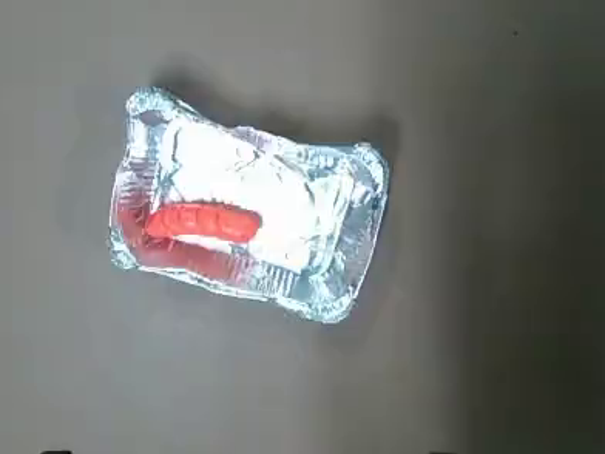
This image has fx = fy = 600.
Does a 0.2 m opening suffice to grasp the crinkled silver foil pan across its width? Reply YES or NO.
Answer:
YES
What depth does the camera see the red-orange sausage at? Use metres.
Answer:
0.535 m
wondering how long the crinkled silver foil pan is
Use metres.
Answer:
0.231 m
